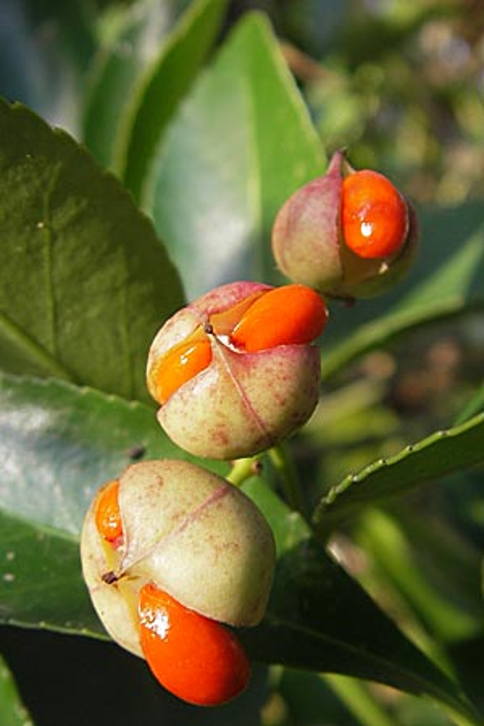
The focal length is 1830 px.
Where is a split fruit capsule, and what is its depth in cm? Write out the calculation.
Position in the image: (178, 573)
Endpoints: (146, 463), (220, 702)
Apparent size = sqrt((220 - 146)^2 + (702 - 463)^2) = 250 px
Physical size ≈ 1.0 cm
Distance from the camera = focal length * physical size / apparent size = 1830 * 1.0 / 250 = 7.3 cm
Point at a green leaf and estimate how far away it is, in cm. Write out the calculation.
Position in the image: (231, 163)
Endpoints: (199, 292), (263, 18)
Apparent size = sqrt((263 - 199)^2 + (292 - 18)^2) = 281 px
Physical size ≈ 1.8 cm
Distance from the camera = focal length * physical size / apparent size = 1830 * 1.8 / 281 = 11.7 cm
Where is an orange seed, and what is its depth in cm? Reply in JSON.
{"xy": [189, 650], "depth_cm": 7.6}
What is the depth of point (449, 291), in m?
0.121
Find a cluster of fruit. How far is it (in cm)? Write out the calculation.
Position in the image: (226, 413)
Endpoints: (139, 655), (347, 166)
Apparent size = sqrt((347 - 139)^2 + (655 - 166)^2) = 531 px
Physical size ≈ 2.3 cm
Distance from the camera = focal length * physical size / apparent size = 1830 * 2.3 / 531 = 7.9 cm
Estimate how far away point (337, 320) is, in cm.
11.8
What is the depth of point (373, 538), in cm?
13.7
